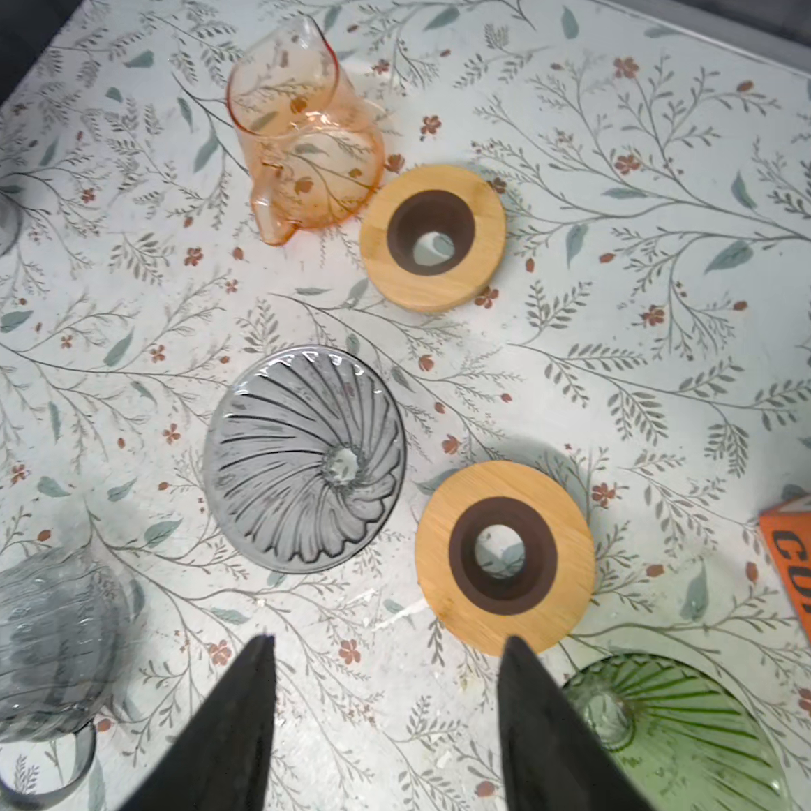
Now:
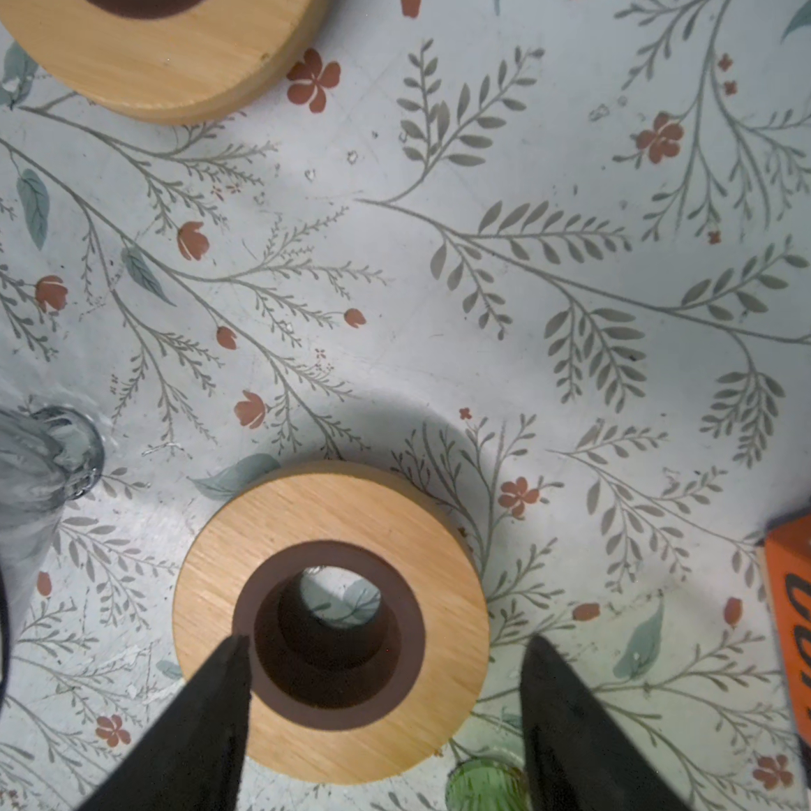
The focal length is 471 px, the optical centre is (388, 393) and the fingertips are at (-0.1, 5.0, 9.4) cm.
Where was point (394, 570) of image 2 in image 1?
[538, 514]
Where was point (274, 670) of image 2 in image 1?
[471, 579]
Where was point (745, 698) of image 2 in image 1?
[776, 639]
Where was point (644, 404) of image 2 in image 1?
[669, 441]
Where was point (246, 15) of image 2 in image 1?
[470, 273]
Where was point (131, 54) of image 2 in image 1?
[419, 287]
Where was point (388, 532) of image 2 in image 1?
[534, 492]
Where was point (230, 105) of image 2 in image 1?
[451, 306]
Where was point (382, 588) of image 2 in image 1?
[527, 539]
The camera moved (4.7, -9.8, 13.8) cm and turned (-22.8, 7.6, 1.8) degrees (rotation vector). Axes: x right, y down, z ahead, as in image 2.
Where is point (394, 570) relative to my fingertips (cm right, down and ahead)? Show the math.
Same point in image 1: (538, 514)
Lens distortion: small
Without the rotation = (538, 514) rotated by (22.8, -7.6, -1.8) degrees = (469, 319)
Disparity in y = 319 − 570 = -251 px
Pixels from centre = 319 − 393 = -74 px
Depth = (focal length × move down − pixels from centre × move ahead) / disparity = (471 × (-9.8) − (-74) × 13.8) / (-251) = (-4615.8 − (-1021.2)) / (-251) = -3594.6 / (-251) = 14.3 cm
Right of the camera ≈ 0.2 cm
Down from the camera ≈ 5.0 cm
From the fingertips = (right, down, depth) − fingertips = (0.2, 5.0, 14.3) − (-0.1, 5.0, 9.4) = (0.3, 0.0, 4.9) cm
Would the fingertips close on that exact spot? no
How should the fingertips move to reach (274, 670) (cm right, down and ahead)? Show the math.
Same point in image 1: (471, 579)
Lens distortion: small
Without the rotation = (471, 579) rotated by (22.8, -7.6, -1.8) degrees = (406, 380)
Disparity in y = 380 − 670 = -290 px
Pixels from centre = 380 − 393 = -13 px
Depth = (focal length × move down − pixels from centre × move ahead) / disparity = (471 × (-9.8) − (-13) × 13.8) / (-290) = (-4615.8 − (-179.4)) / (-290) = -4436.4 / (-290) = 15.3 cm
Right of the camera ≈ -3.7 cm
Down from the camera ≈ 8.4 cm
From the fingertips = (right, down, depth) − fingertips = (-3.7, 8.4, 15.3) − (-0.1, 5.0, 9.4) = (-3.6, 3.4, 5.9) cm
Would the fingertips close on that exact spot? no
